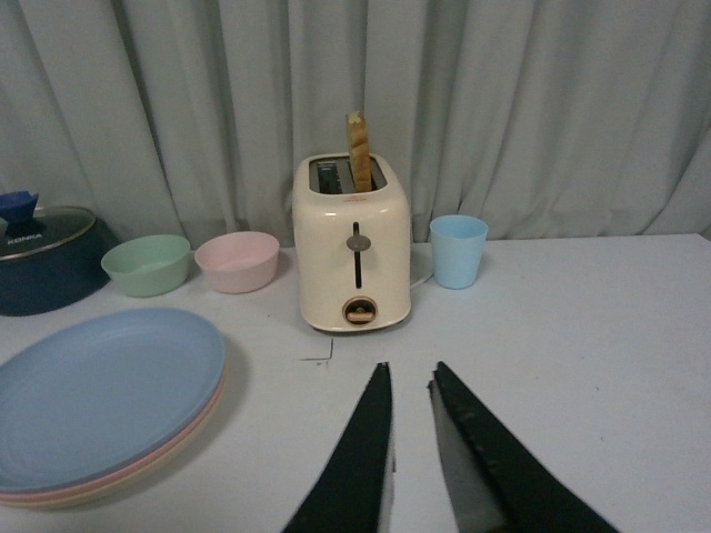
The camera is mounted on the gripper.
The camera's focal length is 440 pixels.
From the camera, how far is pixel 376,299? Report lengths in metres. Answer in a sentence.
In this image, the depth of pixel 376,299 is roughly 0.492 m.

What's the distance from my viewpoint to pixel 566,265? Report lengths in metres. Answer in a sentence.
Seen from the camera, pixel 566,265 lies at a depth of 0.653 m.

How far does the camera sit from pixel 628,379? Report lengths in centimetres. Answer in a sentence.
The range from the camera to pixel 628,379 is 45.4 cm.

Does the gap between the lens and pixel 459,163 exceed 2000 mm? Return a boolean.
false

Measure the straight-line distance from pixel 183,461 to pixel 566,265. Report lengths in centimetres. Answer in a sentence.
From pixel 183,461 to pixel 566,265 it is 56.2 cm.

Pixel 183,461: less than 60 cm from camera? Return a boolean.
true

